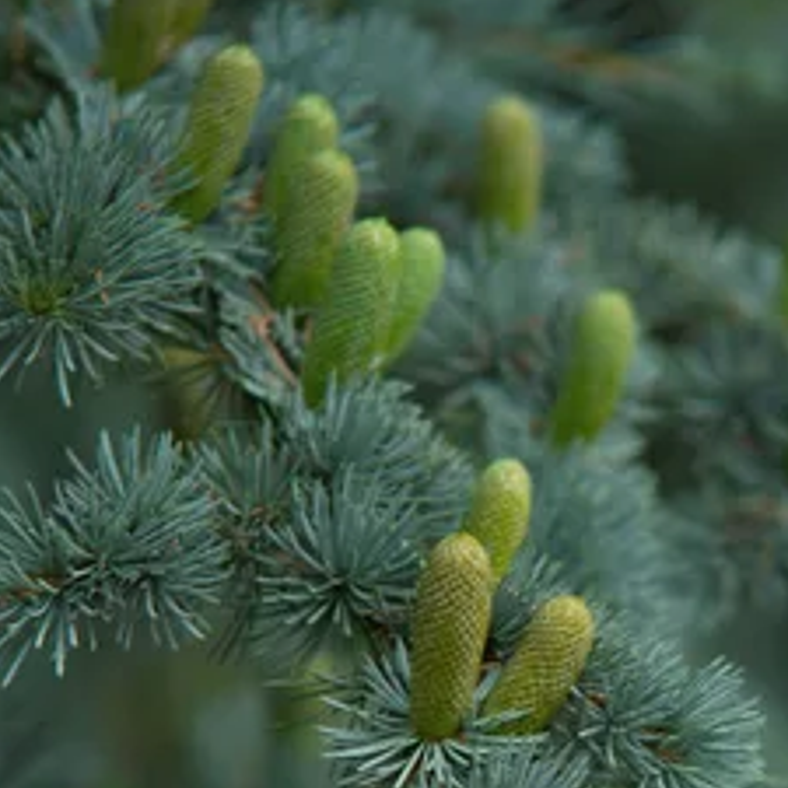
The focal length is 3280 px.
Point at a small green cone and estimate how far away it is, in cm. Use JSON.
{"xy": [450, 635], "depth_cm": 61.1}
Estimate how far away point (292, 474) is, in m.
0.642
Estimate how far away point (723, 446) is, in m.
0.795
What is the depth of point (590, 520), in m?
0.688
